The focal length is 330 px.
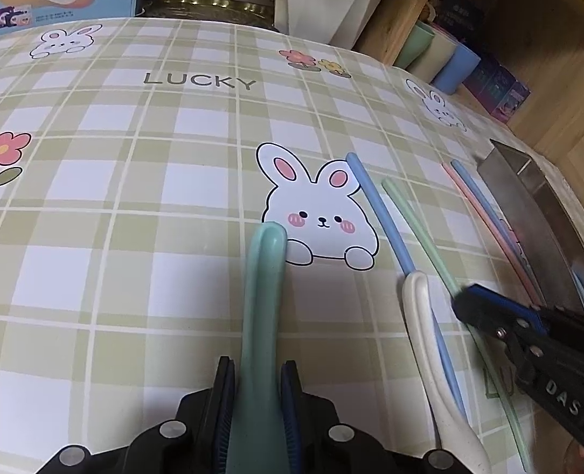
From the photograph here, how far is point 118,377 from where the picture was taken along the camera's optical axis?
0.348ft

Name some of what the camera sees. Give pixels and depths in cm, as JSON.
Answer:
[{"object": "white spoon", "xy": [430, 352], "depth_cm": 15.2}, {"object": "green spoon", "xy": [266, 314], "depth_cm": 13.9}]

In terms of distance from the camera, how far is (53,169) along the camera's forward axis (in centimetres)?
15.1

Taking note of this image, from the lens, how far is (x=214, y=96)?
0.770 ft

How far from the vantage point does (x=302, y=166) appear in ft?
0.696

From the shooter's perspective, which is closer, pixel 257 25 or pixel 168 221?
pixel 168 221

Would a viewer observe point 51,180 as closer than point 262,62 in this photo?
Yes

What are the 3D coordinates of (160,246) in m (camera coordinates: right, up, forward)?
(-0.061, -0.004, 0.146)

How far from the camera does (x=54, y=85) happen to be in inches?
7.81

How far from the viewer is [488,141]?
408mm

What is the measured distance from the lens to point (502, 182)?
0.948 feet

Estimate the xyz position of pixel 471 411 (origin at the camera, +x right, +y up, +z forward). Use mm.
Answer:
(105, -92, 148)

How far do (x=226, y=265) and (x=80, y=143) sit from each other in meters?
0.124

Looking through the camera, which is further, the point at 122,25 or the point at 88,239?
the point at 122,25

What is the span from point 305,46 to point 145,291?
36.5cm

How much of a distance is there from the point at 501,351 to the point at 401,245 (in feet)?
0.334

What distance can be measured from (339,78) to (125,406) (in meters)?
0.349

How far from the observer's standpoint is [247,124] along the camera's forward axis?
22.3 cm
